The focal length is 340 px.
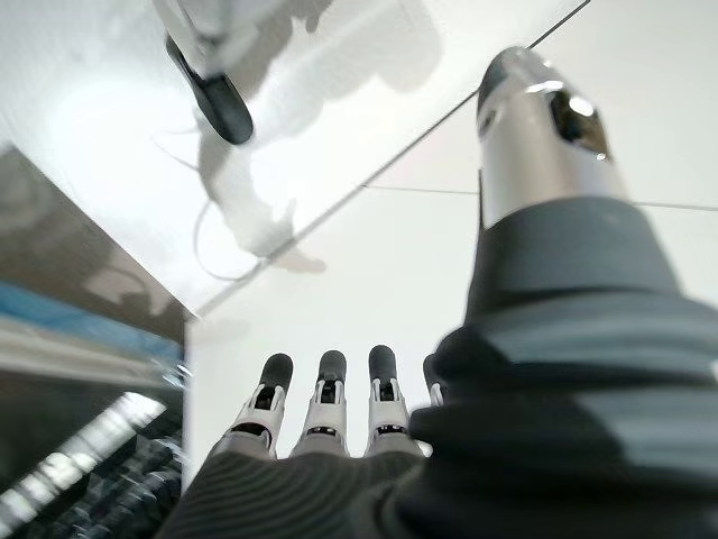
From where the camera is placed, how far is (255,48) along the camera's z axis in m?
0.516

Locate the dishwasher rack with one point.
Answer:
(101, 477)

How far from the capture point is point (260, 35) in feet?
1.691
